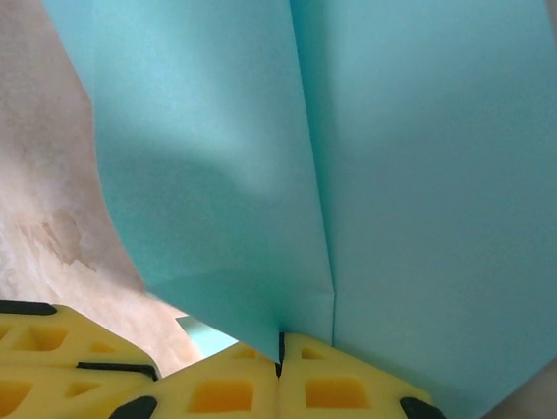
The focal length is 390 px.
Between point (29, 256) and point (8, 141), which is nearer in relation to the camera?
point (8, 141)

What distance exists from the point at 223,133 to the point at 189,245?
0.03 metres

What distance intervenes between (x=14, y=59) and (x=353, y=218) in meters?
0.15

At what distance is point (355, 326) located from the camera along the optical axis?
0.264 feet

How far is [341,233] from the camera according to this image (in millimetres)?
76

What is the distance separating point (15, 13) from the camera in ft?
0.43

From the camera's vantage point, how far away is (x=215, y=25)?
0.07 meters

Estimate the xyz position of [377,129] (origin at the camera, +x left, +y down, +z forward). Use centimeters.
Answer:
(-1.7, -1.3, 6.5)

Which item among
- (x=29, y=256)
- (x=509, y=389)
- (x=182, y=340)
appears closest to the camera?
(x=509, y=389)

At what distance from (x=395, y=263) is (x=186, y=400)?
1.72 inches

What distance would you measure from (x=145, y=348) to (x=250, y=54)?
129mm

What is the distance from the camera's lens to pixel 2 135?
0.18 metres

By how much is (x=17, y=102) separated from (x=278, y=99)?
137 millimetres

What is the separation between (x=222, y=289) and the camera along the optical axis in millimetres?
85

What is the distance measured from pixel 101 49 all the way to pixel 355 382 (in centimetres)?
7.7

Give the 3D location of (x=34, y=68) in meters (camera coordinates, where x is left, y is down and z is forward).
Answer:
(0.087, -0.050, 0.136)

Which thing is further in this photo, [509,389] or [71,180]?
[71,180]

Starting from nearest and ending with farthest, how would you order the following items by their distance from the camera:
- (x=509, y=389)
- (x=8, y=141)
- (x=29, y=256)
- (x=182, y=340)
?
(x=509, y=389) → (x=182, y=340) → (x=8, y=141) → (x=29, y=256)

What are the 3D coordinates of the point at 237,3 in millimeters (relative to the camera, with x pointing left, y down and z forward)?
(7, -36, 68)

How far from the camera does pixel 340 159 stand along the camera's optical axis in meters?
0.07

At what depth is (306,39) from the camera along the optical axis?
67 mm

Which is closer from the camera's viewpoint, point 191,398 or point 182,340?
point 191,398

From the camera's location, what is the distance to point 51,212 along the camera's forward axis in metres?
0.17
